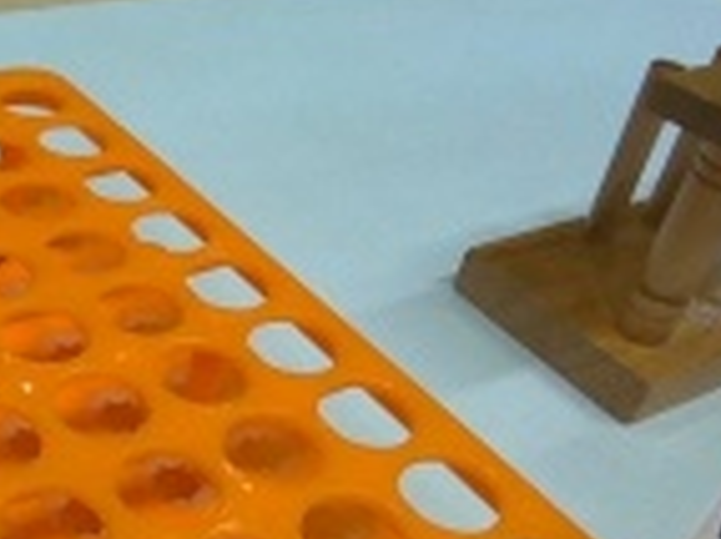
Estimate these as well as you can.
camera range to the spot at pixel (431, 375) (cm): 31.0
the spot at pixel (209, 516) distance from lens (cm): 18.0
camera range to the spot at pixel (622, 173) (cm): 35.0
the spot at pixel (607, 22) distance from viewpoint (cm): 58.6
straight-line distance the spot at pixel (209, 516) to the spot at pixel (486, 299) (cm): 17.4
